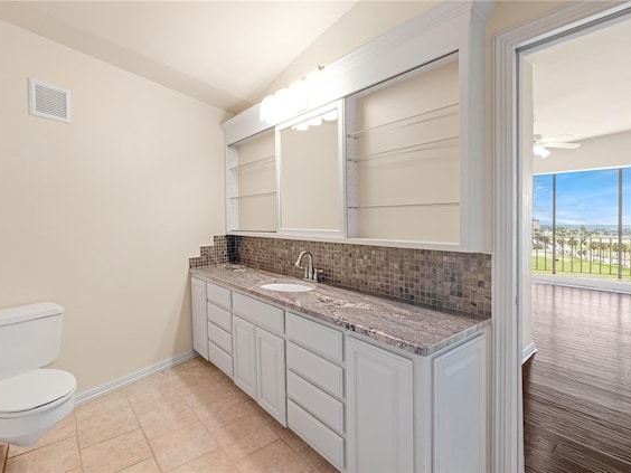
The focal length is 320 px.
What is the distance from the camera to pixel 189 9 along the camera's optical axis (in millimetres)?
2005

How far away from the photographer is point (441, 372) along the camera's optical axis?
130cm

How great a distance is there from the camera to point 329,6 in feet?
6.96

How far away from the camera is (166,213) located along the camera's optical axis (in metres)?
2.79

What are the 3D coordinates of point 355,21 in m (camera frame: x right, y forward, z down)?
(0.26, 2.13, -1.42)

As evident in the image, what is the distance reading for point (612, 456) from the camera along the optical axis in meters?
1.81

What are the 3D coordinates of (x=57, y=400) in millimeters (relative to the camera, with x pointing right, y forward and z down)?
(-1354, 1642, 863)

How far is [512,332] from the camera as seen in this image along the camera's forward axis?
1.51 m

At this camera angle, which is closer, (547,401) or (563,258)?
(547,401)

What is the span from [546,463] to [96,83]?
380cm

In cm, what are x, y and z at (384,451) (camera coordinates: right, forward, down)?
(29, 139, 92)

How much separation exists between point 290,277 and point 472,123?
1.76 metres

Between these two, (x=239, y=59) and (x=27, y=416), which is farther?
(x=239, y=59)

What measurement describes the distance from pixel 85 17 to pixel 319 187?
1815 mm

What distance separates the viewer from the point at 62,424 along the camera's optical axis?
6.81 ft

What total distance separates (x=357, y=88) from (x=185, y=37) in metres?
1.31

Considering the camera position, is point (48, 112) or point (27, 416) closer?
point (27, 416)

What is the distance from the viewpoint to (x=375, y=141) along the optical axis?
1.99 metres

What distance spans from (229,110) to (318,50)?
3.93 ft

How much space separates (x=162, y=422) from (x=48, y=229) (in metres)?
1.53

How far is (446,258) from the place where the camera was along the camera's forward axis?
5.68 feet

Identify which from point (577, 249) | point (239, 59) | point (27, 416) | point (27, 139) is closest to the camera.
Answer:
point (27, 416)

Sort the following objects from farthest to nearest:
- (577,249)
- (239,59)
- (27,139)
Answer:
(577,249), (239,59), (27,139)
